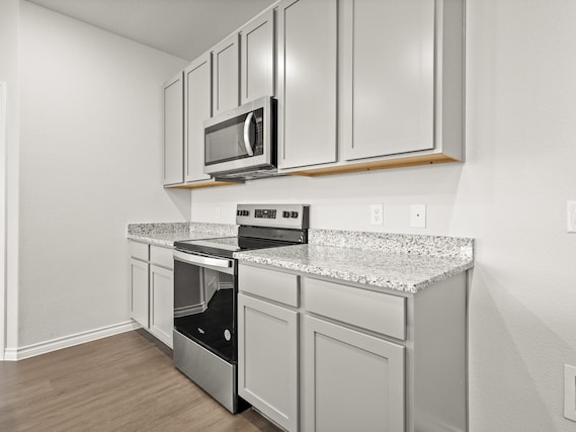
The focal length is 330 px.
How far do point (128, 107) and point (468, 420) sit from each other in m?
3.42

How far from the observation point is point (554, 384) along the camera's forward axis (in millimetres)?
1298

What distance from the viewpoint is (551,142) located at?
4.26ft

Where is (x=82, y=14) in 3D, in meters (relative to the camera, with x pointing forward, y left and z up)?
(2.69, 1.66, 1.63)

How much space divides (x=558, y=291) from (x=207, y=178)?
2.34 m

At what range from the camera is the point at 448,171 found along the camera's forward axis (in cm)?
158

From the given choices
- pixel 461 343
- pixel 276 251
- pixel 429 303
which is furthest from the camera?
pixel 276 251

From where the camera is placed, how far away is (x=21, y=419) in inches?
71.4

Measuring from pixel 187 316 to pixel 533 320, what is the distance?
1899 mm

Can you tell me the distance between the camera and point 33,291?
261 cm

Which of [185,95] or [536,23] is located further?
[185,95]

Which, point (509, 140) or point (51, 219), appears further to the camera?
point (51, 219)

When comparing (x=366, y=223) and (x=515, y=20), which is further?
(x=366, y=223)

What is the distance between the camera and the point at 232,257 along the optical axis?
181 centimetres

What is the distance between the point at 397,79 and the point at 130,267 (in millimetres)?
2760

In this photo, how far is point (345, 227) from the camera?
200cm

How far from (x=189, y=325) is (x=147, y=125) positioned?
2042 mm

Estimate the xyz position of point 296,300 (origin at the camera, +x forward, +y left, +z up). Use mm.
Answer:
(1464, -36, -377)

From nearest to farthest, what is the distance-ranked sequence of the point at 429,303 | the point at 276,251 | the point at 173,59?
the point at 429,303
the point at 276,251
the point at 173,59

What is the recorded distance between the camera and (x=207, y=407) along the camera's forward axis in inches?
75.5

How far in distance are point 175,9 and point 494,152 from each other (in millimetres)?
2494

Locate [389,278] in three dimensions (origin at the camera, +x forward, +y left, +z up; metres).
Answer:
(1.13, -0.35, -0.21)

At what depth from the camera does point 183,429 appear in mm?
1721
